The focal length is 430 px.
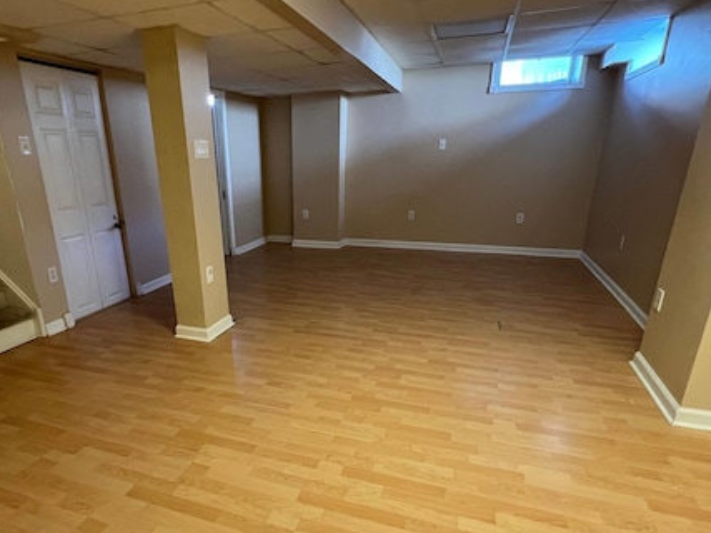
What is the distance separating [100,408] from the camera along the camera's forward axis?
229cm

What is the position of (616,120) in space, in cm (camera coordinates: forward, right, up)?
(563, 295, 164)

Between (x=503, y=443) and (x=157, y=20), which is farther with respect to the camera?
(x=157, y=20)

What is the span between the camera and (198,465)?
6.17 feet

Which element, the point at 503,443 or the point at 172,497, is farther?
the point at 503,443

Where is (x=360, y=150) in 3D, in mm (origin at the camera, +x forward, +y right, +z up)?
(6768, 1, 1715)

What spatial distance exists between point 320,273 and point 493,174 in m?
2.91

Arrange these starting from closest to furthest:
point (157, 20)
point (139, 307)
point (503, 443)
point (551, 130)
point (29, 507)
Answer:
1. point (29, 507)
2. point (503, 443)
3. point (157, 20)
4. point (139, 307)
5. point (551, 130)

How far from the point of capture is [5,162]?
299 centimetres

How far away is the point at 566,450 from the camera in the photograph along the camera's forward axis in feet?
7.21

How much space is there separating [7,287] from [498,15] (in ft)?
15.2

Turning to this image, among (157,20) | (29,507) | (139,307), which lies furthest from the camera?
(139,307)

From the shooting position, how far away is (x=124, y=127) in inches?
162

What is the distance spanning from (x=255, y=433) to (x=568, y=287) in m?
4.05

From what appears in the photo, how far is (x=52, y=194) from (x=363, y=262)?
3.74 m

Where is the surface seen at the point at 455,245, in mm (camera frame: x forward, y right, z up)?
(6748, 1426, 263)

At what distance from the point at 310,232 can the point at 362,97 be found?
2102 millimetres

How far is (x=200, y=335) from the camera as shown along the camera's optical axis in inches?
130

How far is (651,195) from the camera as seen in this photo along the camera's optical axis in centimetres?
422

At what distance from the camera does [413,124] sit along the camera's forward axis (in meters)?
6.52

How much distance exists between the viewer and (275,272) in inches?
213

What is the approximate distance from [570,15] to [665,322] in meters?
2.61

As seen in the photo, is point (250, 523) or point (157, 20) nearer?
point (250, 523)
